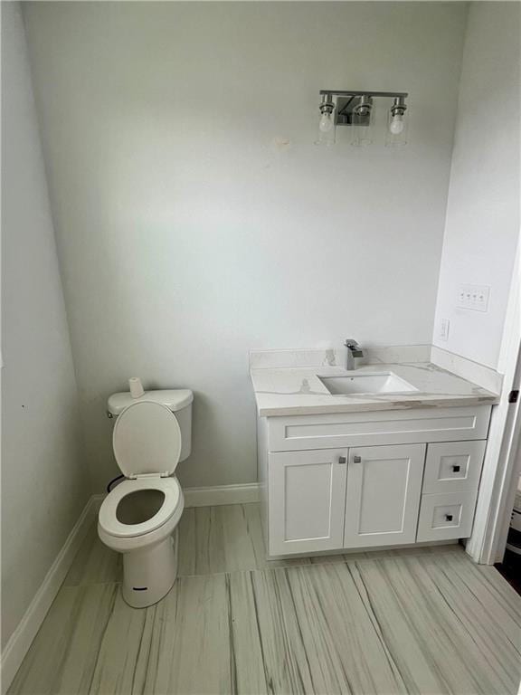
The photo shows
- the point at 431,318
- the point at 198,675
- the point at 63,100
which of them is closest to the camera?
the point at 198,675

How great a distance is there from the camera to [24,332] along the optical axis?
1473 millimetres

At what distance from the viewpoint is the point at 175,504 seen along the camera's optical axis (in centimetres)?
155

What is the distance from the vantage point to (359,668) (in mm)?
1288

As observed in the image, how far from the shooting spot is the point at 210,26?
1.61 meters

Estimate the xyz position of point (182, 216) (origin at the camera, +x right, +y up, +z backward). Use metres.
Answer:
(-0.40, 0.67, -1.78)

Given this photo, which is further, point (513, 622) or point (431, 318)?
point (431, 318)

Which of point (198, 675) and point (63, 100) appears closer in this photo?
point (198, 675)

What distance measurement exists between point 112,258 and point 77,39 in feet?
3.17

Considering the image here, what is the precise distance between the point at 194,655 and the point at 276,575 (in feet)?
1.58

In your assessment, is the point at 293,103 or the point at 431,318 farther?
the point at 431,318

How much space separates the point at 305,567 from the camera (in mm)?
1714

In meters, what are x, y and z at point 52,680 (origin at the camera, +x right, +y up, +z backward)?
(-0.76, -1.22, -1.26)

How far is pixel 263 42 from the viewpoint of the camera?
1649 millimetres

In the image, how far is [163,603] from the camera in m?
1.54

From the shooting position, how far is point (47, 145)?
1646 mm

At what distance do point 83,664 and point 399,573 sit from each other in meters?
1.40

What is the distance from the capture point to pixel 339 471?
1.59 meters

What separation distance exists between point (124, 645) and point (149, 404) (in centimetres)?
98

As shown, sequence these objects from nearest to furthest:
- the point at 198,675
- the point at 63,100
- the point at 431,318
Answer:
the point at 198,675
the point at 63,100
the point at 431,318

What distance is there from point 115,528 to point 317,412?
37.8 inches

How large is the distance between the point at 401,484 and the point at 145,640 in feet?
4.20

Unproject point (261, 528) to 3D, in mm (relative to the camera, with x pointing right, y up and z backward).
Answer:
(8, -1027, -1956)
